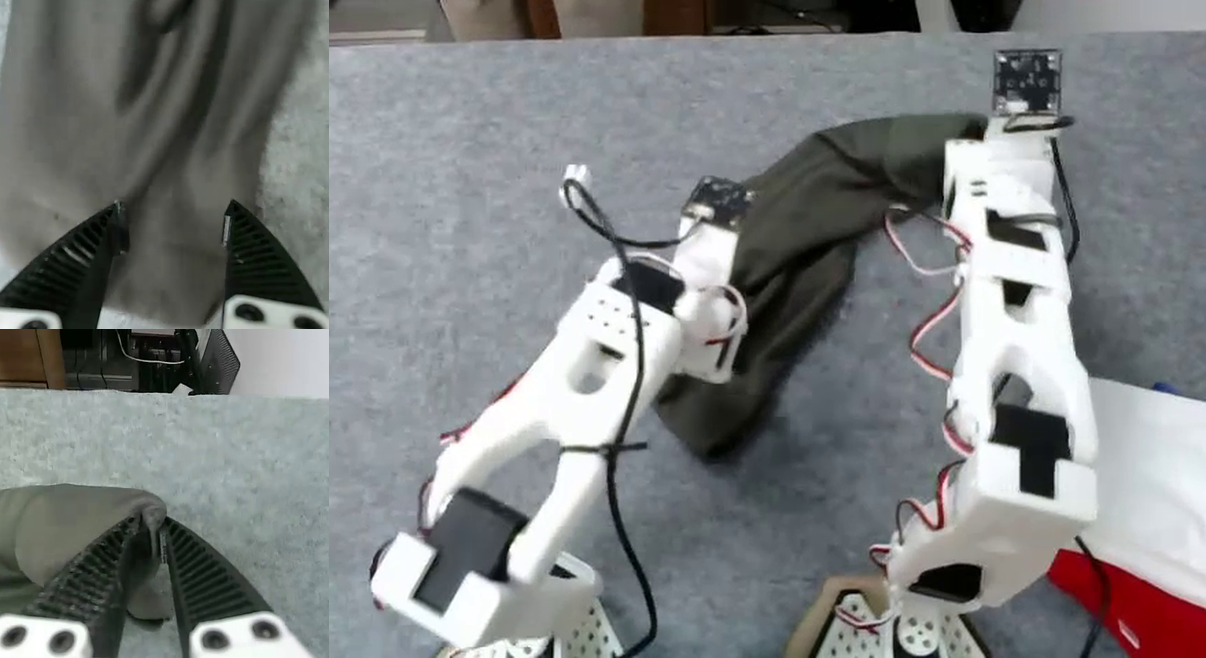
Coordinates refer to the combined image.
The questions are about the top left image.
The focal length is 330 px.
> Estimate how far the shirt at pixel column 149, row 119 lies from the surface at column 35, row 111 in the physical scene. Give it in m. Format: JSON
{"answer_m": 0.053}
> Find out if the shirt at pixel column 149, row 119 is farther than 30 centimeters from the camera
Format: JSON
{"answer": false}
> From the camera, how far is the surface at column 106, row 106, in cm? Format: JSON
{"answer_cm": 14.9}
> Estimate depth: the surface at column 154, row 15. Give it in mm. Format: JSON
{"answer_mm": 141}
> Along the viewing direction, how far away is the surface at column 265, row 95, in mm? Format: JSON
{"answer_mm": 155}
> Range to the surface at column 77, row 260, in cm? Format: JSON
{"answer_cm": 9.5}
